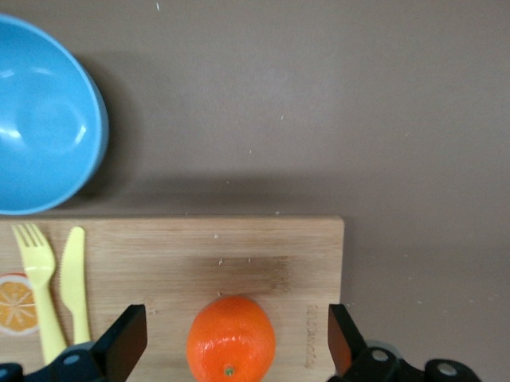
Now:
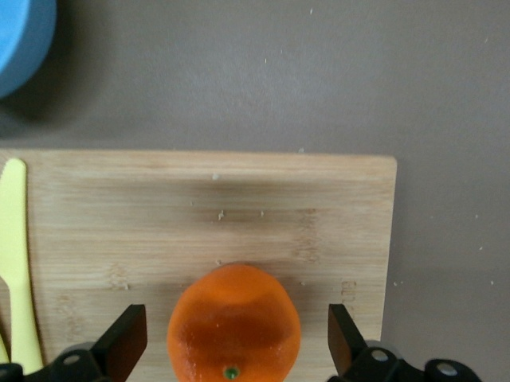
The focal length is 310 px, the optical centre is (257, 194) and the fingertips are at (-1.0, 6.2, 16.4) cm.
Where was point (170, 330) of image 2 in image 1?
[189, 342]
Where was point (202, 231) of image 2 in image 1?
[208, 272]
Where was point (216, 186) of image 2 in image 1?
[217, 242]
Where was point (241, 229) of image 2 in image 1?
[234, 271]
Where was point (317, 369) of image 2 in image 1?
[291, 367]
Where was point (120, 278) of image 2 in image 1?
[150, 306]
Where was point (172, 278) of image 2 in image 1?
[187, 305]
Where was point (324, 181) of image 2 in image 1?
[293, 237]
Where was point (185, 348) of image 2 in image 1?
[199, 355]
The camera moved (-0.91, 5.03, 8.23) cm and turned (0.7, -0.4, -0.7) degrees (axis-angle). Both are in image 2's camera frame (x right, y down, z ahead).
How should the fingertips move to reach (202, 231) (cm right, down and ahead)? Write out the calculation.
Same point in image 1: (208, 272)
Lens distortion: small
With the camera's turn undone = (208, 272) rotated by (-0.7, 0.4, 0.7) degrees = (209, 275)
Shift in y = 275 - 231 = 44 px
Pixels from centre = 275 - 194 = 81 px
Depth = (focal length × move down - pixels from centre × move ahead) / shift = (310 × 5.03 - 81 × 8.23) / 44 = (1559.3 - 666.63) / 44 = 892.67 / 44 = 20.3 cm
Right of the camera = (x - centre x) × depth / focal length = (202 - 257) × 20.3 / 310 = -3.6 cm
Down from the camera = (y - centre y) × depth / focal length = (231 - 194) × 20.3 / 310 = 2.4 cm
Offset = (right, down, depth) - fingertips = (-3.6, 2.4, 20.3) - (-1.0, 6.2, 16.4) = (-2.6, -3.8, 3.9) cm
Between the fingers? no
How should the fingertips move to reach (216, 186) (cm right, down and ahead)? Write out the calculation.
Same point in image 1: (217, 242)
Lens distortion: small
With the camera's turn undone = (217, 242) rotated by (-0.7, 0.4, 0.7) degrees = (219, 245)
Shift in y = 245 - 186 = 59 px
Pixels from centre = 245 - 194 = 51 px
Depth = (focal length × move down - pixels from centre × move ahead) / shift = (310 × 5.03 - 51 × 8.23) / 59 = (1559.3 - 419.73) / 59 = 1139.57 / 59 = 19.3 cm
Right of the camera = (x - centre x) × depth / focal length = (216 - 257) × 19.3 / 310 = -2.6 cm
Down from the camera = (y - centre y) × depth / focal length = (186 - 194) × 19.3 / 310 = -0.5 cm
Offset = (right, down, depth) - fingertips = (-2.6, -0.5, 19.3) - (-1.0, 6.2, 16.4) = (-1.6, -6.7, 2.9) cm
Between the fingers? no
